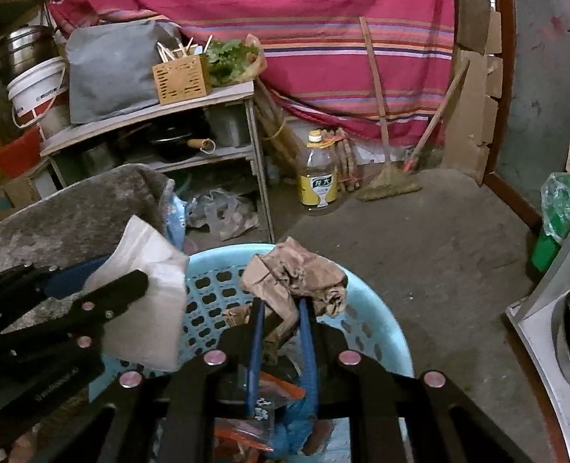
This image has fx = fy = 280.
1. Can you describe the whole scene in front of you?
Black gripper fingers are over a teal perforated basket with crumpled material and plastic wrappers in and above it. Behind it are a shelf with kitchen items, a labelled bottle and a broom on a grey floor. A red striped cloth hangs across the back.
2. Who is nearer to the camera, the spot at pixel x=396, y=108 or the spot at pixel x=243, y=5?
the spot at pixel x=243, y=5
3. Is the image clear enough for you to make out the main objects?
Yes, the lighting is adequate and the main objects are easy to make out.
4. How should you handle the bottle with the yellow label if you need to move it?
Grip it firmly around the body and keep it upright so nothing spills.
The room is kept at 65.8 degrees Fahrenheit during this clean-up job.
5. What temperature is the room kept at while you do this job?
65.8 degrees Fahrenheit
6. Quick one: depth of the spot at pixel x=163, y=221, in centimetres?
about 46.7 cm
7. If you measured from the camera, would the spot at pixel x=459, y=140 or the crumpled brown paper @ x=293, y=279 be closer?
the crumpled brown paper @ x=293, y=279
